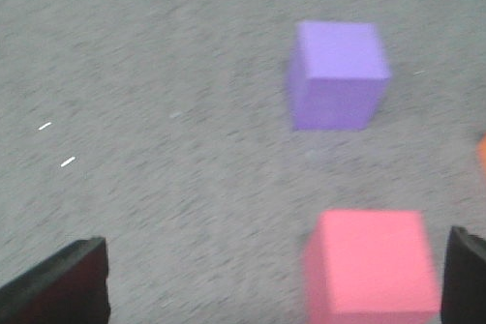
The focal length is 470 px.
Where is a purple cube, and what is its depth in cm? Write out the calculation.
Location: (339, 73)
Edge pixels: (338, 22), (338, 129)
Span in the image = 129 - 22 = 107 px
Physical span ≈ 8.3 cm
Distance = focal length · physical span / span in the image = 470 · 8.3 / 107 = 36.5 cm
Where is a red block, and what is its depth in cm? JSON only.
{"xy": [369, 273], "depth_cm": 25.5}
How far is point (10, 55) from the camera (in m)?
0.388
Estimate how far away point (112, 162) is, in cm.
34.2
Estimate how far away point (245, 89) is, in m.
0.402
